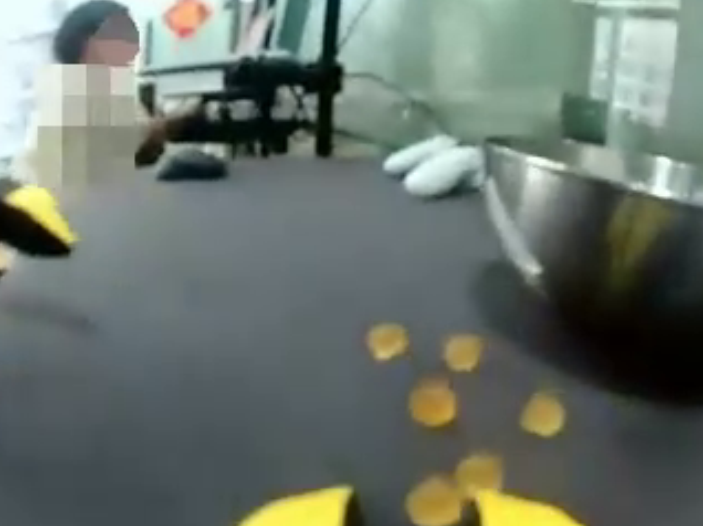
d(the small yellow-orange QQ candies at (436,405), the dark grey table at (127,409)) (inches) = 4.6
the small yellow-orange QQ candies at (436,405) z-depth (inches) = 6.3
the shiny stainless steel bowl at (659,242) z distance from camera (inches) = 5.2
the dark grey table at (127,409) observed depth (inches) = 6.1
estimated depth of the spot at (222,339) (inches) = 8.2
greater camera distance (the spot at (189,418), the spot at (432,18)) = spot at (432,18)
